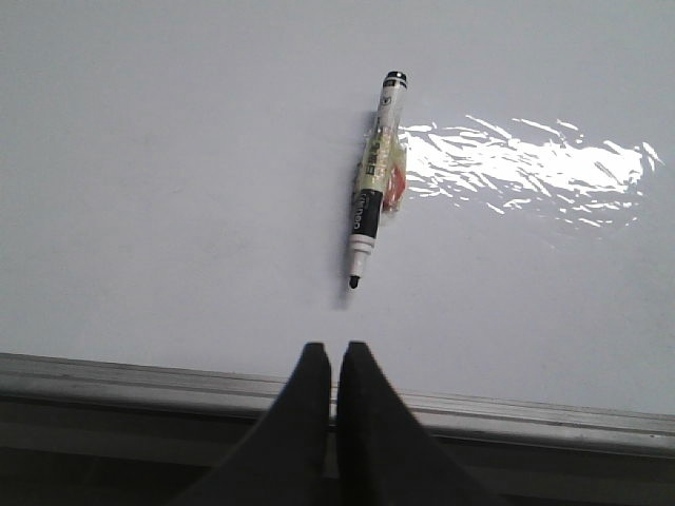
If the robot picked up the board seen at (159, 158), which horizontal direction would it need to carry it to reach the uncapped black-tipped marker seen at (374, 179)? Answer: right
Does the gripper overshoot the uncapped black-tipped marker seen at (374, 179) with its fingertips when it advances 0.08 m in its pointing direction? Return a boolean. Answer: False
